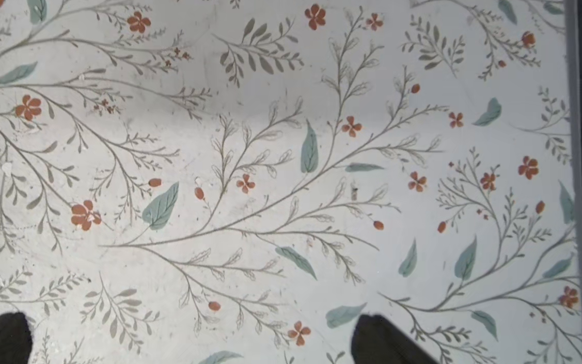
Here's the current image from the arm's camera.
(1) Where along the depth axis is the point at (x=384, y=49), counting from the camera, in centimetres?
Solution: 28.0
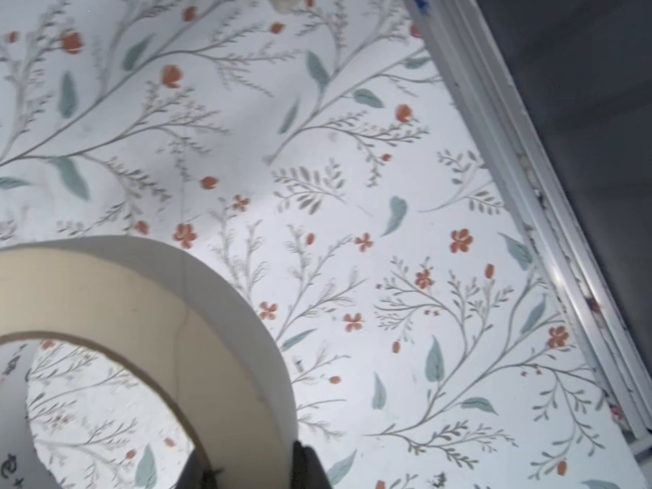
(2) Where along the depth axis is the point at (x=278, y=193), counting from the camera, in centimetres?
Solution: 25.6
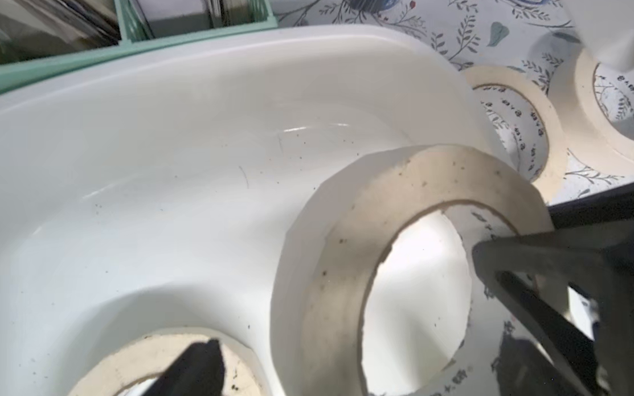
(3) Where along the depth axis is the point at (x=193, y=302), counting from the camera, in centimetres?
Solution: 27.1
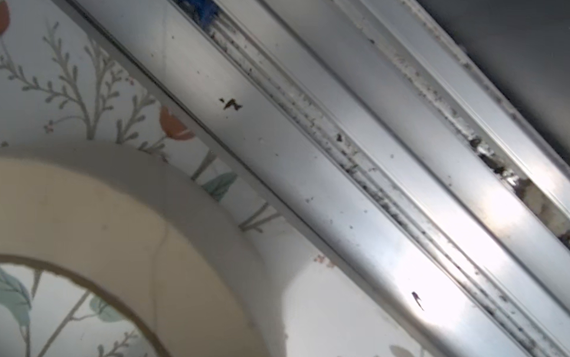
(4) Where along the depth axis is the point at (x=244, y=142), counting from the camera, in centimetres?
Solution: 12.1
